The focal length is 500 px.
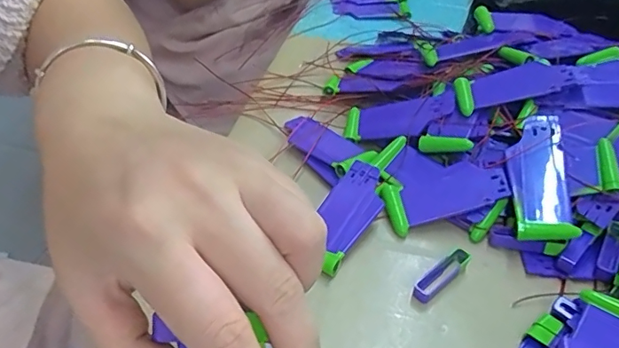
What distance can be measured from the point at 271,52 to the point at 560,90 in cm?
55.1

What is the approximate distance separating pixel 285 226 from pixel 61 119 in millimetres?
112

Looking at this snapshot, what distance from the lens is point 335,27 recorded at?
57.8cm

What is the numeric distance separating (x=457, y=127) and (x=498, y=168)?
4.6cm

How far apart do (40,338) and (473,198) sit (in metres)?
0.34

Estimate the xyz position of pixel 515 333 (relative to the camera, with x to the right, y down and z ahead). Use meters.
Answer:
(0.118, 0.091, 0.289)

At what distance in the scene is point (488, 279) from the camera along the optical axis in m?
0.32

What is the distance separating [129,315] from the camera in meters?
0.18

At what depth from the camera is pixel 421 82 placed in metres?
0.42

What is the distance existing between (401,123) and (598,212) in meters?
0.15

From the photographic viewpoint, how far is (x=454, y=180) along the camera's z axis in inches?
13.92

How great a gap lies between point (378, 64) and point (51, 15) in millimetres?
279

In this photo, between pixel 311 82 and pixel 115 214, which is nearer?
pixel 115 214

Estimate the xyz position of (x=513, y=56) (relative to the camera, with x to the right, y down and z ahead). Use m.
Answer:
(0.163, -0.094, 0.403)

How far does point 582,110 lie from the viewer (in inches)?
14.06

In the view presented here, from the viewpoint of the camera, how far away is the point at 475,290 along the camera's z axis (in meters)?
0.32

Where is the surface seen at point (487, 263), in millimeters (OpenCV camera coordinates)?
(116, 58, 330)

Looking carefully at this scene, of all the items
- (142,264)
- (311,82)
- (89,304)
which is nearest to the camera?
(142,264)

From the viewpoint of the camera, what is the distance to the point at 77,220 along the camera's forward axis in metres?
0.17

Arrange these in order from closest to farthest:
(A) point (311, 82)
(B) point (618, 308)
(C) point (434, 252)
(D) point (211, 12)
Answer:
(B) point (618, 308)
(C) point (434, 252)
(A) point (311, 82)
(D) point (211, 12)

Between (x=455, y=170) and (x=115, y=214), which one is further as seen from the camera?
(x=455, y=170)

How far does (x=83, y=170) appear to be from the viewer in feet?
0.58

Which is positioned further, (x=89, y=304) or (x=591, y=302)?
(x=591, y=302)
